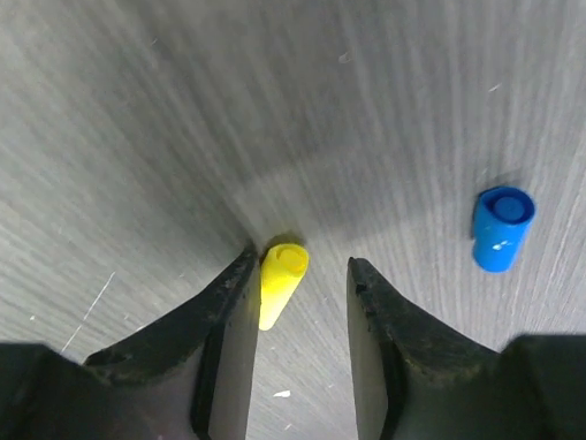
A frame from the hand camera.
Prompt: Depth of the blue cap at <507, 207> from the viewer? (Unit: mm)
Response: 153

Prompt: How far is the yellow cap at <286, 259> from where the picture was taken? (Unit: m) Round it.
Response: 0.14

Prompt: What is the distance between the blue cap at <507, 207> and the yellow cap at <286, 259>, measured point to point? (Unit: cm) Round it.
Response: 7

